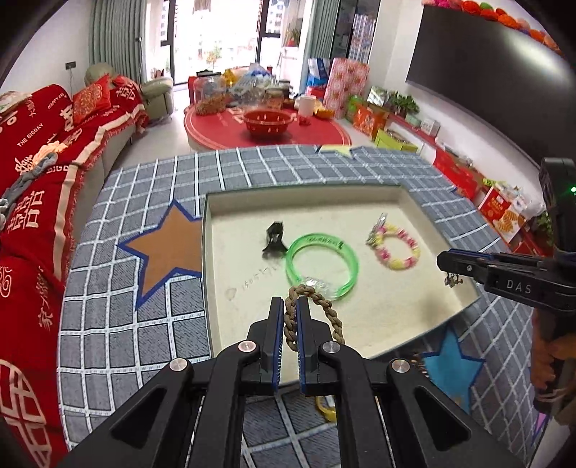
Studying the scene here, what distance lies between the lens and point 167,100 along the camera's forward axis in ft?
5.401

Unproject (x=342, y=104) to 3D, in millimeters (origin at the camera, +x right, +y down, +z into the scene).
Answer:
(609, -1651, 2157)

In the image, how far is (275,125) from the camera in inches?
25.00

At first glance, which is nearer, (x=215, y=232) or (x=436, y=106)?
(x=215, y=232)

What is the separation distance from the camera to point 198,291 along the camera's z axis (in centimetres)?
20.3

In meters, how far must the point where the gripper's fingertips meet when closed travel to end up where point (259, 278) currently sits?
0.091

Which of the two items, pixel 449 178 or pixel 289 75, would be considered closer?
pixel 449 178

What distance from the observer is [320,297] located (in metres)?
0.137

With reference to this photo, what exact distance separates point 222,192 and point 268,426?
247 mm

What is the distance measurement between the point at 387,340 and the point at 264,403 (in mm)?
126

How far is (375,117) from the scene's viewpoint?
6.071ft

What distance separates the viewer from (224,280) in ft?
0.692

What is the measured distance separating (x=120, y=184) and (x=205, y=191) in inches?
7.05

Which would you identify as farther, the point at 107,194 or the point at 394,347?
the point at 107,194

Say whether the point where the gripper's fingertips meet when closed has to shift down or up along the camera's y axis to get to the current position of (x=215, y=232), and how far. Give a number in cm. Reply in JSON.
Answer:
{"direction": "up", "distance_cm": 5.1}

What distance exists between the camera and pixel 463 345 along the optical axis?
18.3 cm

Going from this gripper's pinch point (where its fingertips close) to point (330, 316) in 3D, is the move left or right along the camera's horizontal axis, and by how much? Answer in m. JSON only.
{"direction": "right", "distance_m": 0.026}

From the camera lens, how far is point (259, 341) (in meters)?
0.082

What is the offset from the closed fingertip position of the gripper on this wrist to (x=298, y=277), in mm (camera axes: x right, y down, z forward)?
(8, -5, 83)

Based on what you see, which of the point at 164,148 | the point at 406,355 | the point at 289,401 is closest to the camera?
the point at 289,401

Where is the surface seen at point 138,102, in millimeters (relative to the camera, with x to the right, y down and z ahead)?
(-1331, -1260, 1292)

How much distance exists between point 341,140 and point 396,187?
21.85 inches

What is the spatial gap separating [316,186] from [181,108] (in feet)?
9.889

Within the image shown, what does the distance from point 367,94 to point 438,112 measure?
0.978 meters

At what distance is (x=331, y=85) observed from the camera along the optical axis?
2.009 metres

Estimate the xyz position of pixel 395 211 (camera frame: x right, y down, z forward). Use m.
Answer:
(0.164, -0.055, 0.318)

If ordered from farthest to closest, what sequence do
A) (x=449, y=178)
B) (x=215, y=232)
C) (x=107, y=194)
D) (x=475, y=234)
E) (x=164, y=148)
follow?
(x=164, y=148)
(x=449, y=178)
(x=475, y=234)
(x=107, y=194)
(x=215, y=232)
